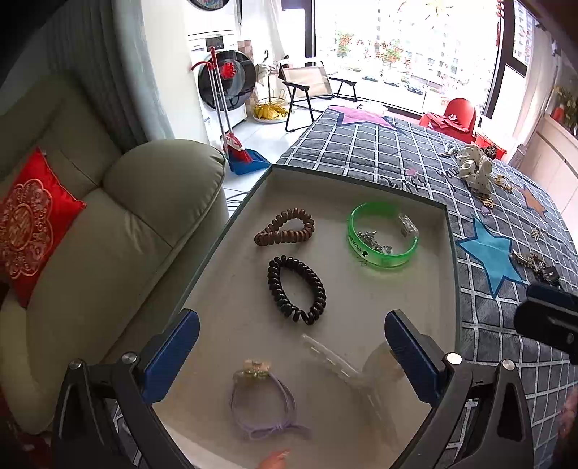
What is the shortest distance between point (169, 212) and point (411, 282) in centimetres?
41.7

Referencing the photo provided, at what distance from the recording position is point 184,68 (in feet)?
2.18

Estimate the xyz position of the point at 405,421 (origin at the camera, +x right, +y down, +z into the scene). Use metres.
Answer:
(0.088, 0.134, 0.114)

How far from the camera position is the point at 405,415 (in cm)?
11.8

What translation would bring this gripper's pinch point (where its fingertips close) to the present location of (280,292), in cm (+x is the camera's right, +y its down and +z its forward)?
(-0.8, 0.2, 4.6)

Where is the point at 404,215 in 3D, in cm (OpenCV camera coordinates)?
(12.4, -3.5, 22.1)

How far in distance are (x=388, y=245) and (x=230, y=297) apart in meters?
0.16

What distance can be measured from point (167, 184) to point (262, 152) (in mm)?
1111

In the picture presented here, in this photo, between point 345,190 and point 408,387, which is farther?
point 345,190

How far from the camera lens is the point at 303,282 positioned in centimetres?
19.1

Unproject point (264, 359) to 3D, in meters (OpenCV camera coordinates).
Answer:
(-0.020, 0.084, 0.152)

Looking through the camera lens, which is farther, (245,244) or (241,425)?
(245,244)

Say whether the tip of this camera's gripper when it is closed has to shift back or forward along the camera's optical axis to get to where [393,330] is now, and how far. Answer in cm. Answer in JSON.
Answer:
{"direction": "back", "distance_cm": 3.4}

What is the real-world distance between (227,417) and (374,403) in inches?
4.28

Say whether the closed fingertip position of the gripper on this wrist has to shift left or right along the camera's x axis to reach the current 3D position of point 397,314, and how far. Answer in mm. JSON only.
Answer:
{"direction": "right", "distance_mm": 52}

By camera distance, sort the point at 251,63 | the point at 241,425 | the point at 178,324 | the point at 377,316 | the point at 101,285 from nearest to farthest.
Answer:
the point at 178,324 → the point at 241,425 → the point at 377,316 → the point at 101,285 → the point at 251,63

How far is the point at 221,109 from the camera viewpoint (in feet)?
3.79

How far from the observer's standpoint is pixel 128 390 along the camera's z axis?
0.147ft

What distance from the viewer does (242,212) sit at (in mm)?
213

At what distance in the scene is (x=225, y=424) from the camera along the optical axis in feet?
0.39

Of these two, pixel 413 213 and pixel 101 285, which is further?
pixel 101 285

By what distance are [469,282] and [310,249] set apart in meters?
0.18

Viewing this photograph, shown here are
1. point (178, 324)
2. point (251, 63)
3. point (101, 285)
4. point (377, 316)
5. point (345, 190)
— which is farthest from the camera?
point (251, 63)

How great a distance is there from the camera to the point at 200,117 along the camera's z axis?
927mm

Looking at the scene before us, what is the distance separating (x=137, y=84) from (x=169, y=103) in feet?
0.78

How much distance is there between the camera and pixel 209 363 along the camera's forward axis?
14.7 cm

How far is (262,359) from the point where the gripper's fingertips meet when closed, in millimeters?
58
